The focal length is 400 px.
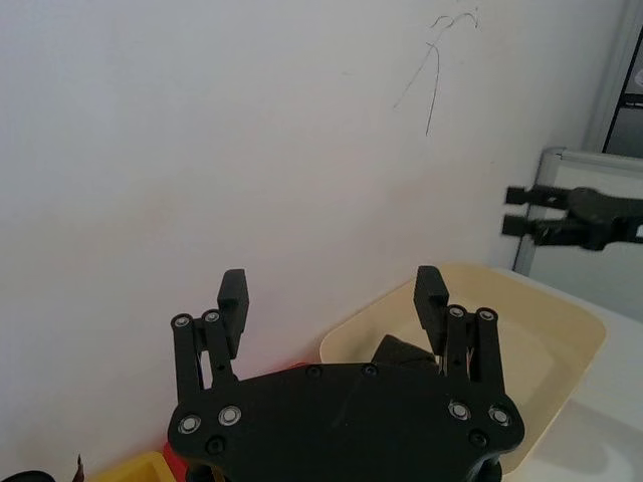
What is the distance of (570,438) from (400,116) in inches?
16.88

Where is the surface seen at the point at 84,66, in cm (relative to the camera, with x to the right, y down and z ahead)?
(-14.9, -11.3, 24.7)

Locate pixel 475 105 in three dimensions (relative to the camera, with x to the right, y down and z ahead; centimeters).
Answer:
(22.6, -20.6, 58.0)

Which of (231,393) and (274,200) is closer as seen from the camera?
(231,393)

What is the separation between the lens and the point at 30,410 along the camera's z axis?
0.988 ft

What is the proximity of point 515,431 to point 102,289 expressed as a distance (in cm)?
30.1

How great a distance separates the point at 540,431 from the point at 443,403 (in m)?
0.425

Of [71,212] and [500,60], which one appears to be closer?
[71,212]

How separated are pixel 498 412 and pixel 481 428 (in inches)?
0.44

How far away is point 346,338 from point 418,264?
0.177 m

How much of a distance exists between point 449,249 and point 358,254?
0.242 m

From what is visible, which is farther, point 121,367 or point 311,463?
point 121,367

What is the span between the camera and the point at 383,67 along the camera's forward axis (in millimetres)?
425

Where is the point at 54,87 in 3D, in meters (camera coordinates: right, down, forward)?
(-0.164, -0.097, 0.241)

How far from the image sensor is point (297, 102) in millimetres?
367

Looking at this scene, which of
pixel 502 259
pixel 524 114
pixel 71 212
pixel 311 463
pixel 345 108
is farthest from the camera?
pixel 502 259

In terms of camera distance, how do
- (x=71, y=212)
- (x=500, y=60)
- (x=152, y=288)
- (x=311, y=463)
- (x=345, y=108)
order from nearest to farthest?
(x=311, y=463) → (x=71, y=212) → (x=152, y=288) → (x=345, y=108) → (x=500, y=60)

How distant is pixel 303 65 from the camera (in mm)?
357

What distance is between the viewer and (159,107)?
11.25 inches

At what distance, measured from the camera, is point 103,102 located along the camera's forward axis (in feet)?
0.857

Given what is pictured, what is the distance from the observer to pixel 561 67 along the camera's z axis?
0.740 m

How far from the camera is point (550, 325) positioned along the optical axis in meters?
0.600

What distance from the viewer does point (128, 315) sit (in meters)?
0.327
